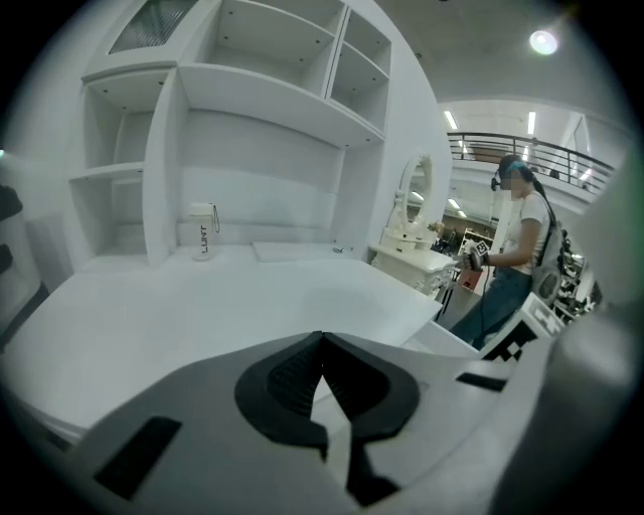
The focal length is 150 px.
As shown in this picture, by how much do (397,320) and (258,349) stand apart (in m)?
0.307

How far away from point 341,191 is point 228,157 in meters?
0.528

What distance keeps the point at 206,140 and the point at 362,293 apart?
2.415 feet

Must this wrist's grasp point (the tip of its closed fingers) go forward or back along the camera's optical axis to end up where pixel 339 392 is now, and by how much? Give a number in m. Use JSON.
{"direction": "back", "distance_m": 0.028}

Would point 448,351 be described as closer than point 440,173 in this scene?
Yes

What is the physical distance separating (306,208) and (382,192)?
59.9 cm

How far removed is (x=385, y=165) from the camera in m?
0.884

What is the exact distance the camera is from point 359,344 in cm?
8.7

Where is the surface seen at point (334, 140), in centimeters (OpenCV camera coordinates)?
(6.2, -53.2, 58.8)

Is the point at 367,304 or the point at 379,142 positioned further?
the point at 379,142

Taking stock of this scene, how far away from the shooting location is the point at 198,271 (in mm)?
330

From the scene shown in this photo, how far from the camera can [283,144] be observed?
540mm

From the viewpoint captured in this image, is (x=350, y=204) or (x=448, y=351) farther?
(x=350, y=204)

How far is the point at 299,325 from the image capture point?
0.242m

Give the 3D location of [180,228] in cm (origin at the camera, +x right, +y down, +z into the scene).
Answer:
(-51.7, -10.5, 43.8)

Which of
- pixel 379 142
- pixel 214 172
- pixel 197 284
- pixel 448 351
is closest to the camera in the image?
pixel 197 284

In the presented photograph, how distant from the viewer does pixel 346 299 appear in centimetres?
34.8

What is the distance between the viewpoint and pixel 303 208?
703 millimetres

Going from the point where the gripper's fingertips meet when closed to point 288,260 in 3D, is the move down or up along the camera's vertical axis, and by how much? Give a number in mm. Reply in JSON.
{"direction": "up", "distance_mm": 44}

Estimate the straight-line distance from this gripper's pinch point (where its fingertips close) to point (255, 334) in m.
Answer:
0.156

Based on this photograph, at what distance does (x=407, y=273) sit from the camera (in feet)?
2.816

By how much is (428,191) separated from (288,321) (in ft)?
5.525

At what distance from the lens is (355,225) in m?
0.672

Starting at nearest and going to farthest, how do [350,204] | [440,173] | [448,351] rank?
[448,351] < [350,204] < [440,173]

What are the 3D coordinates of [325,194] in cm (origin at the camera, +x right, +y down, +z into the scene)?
(2.3, -31.8, 73.6)

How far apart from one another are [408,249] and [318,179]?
2.659 ft

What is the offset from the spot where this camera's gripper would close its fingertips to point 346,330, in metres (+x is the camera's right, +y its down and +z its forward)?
(0.037, 0.074, 0.138)
